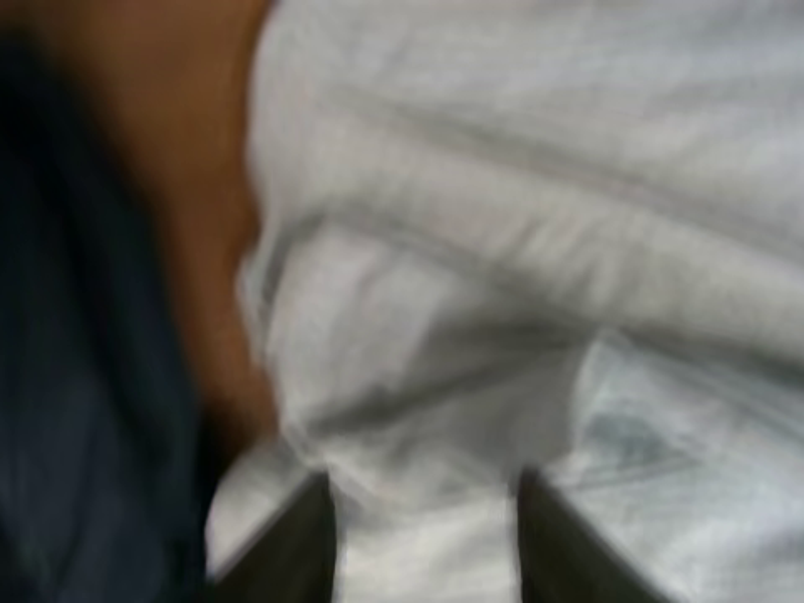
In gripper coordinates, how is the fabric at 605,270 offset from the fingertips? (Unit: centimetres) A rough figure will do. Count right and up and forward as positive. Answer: +6, +0, +9
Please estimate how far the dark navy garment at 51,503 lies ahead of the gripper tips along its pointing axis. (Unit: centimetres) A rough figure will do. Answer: 7
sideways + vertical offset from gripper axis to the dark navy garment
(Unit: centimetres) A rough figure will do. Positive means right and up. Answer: -13, -8
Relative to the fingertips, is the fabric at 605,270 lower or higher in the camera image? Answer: higher
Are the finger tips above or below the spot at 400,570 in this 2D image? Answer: above
